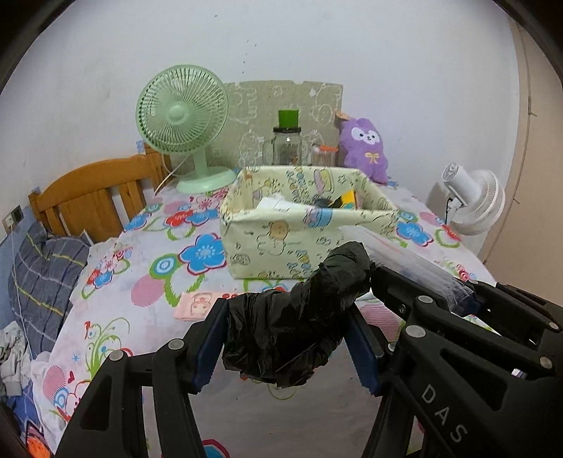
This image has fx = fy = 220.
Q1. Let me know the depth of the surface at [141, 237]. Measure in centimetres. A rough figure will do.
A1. 35

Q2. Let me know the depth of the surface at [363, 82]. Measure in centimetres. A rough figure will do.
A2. 51

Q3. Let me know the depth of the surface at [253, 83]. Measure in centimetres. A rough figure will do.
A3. 50

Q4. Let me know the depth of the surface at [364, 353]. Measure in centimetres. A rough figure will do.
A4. 7

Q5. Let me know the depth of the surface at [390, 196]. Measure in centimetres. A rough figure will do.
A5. 49

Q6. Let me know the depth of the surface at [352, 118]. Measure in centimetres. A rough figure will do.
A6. 57

